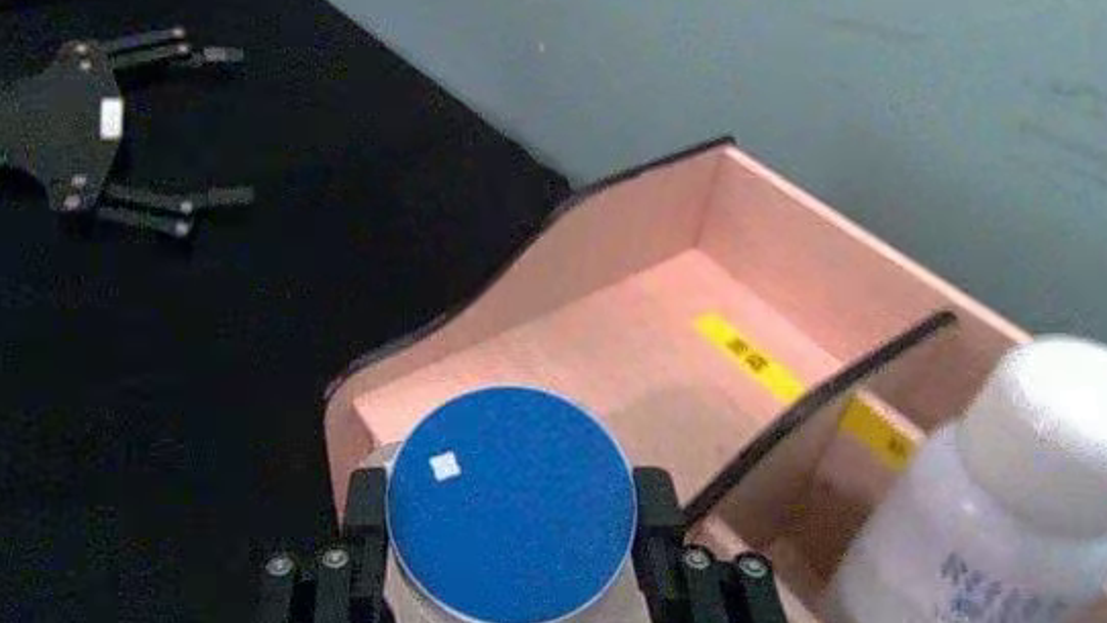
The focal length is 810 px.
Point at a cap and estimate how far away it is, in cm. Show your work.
Location: (1042, 438)
Edge pixels: (1043, 338), (1043, 530)
Size in pixels = 530 - 338 = 192 px
Actual size ≈ 3.9 cm
Distance from the camera = focal length * actual size / size in pixels = 810 * 3.9 / 192 = 16.5 cm
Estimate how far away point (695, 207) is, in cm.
34.3
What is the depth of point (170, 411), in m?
0.39
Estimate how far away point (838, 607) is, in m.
0.22
